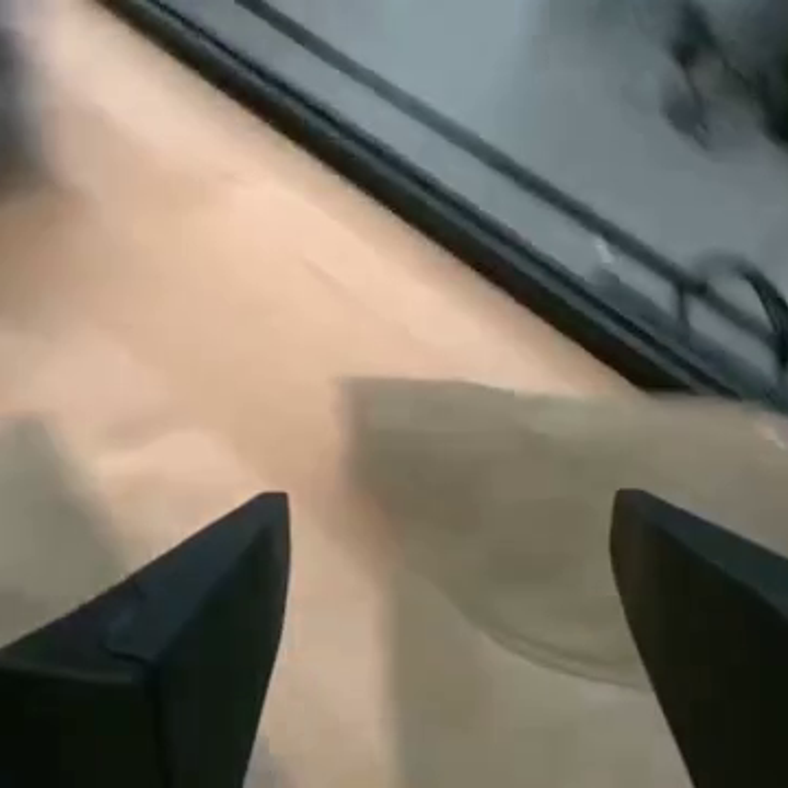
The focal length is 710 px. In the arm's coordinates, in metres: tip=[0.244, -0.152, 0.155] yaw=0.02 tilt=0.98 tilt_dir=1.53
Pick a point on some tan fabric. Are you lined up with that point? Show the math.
Tan fabric: at (465, 445)
Going straight down, the gripper lands at: (362, 726)
Gap right in the picture ≈ 0.031 m
Gap up in the picture ≈ 0.081 m
Picture right, in the arm's axes = (cos(yaw), sin(yaw)) = (cos(0.02), sin(0.02)) = (1.000, 0.020)
Picture up, in the arm's axes = (-sin(yaw), cos(yaw)) = (-0.020, 1.000)
Move = gap right × picture right + gap up × picture up = 0.031 × (1.000, 0.020) + 0.081 × (-0.020, 1.000) = (0.029, 0.082) m
Target = tip + move = (0.244, -0.152) + (0.029, 0.082) = (0.273, -0.070) m
Distance to move = √(0.029² + 0.082²) = 0.087 m
Lined up (within 0.02 m)? 0.087 ≥ 0.02, so no
